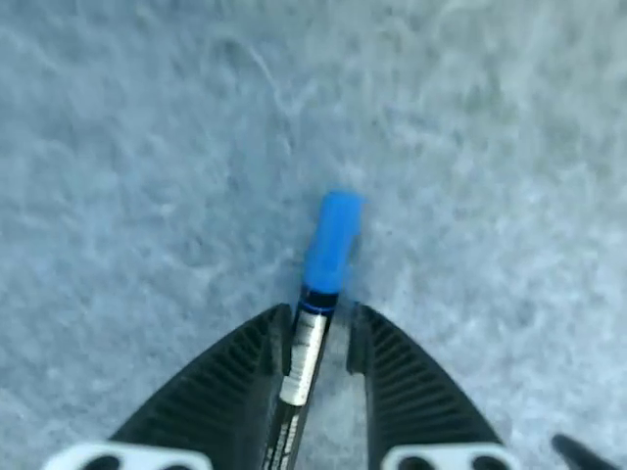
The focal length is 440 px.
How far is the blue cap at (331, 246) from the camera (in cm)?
12.1
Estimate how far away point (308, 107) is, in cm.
11.2
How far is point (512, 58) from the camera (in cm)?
10.7
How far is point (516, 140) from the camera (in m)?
0.112
